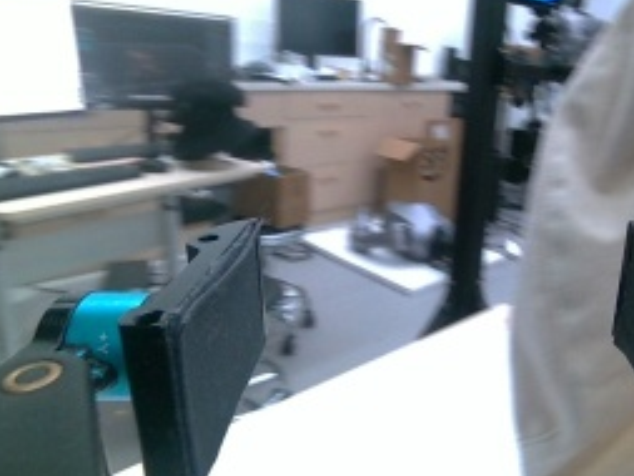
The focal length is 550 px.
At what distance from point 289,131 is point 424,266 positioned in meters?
1.098

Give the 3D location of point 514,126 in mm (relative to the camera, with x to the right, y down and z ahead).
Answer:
(1735, -980, 4569)

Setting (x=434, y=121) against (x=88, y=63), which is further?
(x=434, y=121)

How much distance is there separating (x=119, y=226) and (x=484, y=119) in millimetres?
1323

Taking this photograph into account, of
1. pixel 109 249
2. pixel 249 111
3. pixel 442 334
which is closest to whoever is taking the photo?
pixel 442 334

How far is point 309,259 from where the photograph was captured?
2859 millimetres

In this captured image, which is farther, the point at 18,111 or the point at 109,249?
the point at 109,249

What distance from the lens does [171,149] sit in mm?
1845

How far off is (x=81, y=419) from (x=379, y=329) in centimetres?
212.5

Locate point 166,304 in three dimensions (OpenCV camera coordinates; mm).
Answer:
(-19, 9, 74)

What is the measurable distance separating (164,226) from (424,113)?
2178 millimetres

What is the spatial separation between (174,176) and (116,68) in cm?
47.4

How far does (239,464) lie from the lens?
517 millimetres

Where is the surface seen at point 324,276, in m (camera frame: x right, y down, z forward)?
(0.044, 0.185, 2.642)

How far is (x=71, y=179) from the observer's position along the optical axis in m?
1.558

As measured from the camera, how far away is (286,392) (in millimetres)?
1755

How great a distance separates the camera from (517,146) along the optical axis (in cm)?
421.4

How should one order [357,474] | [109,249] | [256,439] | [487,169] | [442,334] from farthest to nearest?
[109,249]
[487,169]
[442,334]
[256,439]
[357,474]

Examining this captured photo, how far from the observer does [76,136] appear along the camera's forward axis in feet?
8.150

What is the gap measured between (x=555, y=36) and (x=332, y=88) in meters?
2.025

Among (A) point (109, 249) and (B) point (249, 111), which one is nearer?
(A) point (109, 249)

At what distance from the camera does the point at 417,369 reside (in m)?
0.658

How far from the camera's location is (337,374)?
72.92 inches
